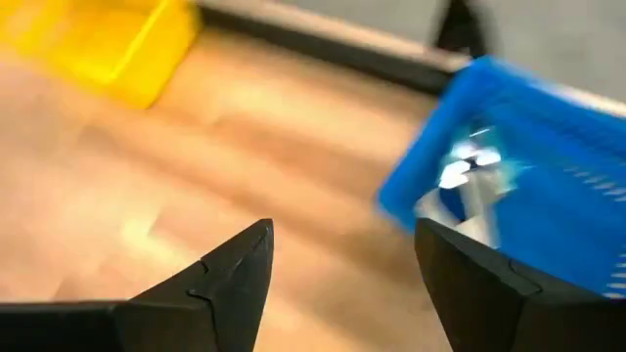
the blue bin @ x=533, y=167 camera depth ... 22 cm.
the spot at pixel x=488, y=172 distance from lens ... 19 cm.
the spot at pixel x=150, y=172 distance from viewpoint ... 26 cm.
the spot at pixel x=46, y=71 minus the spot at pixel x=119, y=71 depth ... 8 cm.
